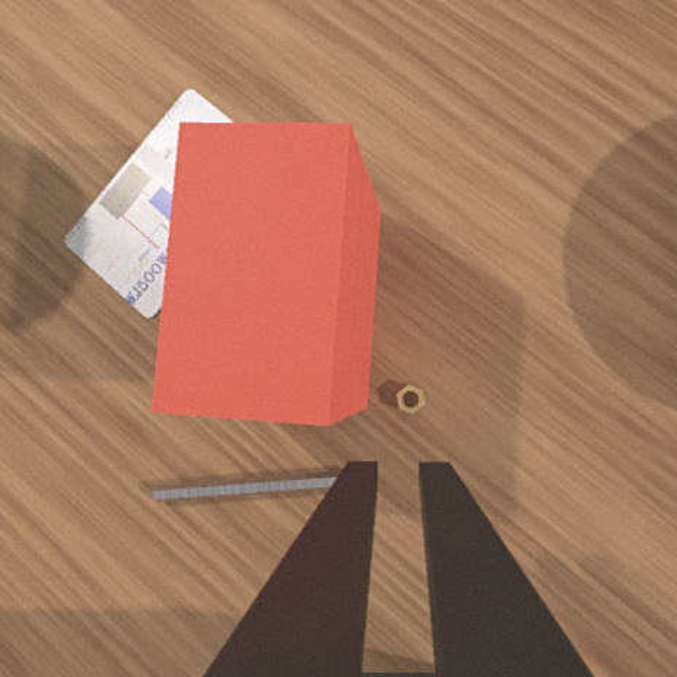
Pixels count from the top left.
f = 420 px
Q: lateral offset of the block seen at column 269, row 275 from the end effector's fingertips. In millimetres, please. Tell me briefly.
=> 34 millimeters to the left to line up with the block seen at column 269, row 275.
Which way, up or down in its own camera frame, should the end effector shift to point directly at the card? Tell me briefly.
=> It has to go up to point at the card.
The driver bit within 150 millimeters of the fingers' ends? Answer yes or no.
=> yes
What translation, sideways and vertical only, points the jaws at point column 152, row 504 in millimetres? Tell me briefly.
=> Move 100 millimeters to the left and 45 millimeters down.
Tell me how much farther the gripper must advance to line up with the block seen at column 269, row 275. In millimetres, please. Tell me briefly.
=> Approx. 14 millimeters.
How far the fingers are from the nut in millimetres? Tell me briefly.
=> It measures 55 millimeters.
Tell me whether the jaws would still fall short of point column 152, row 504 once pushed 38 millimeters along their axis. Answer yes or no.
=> yes
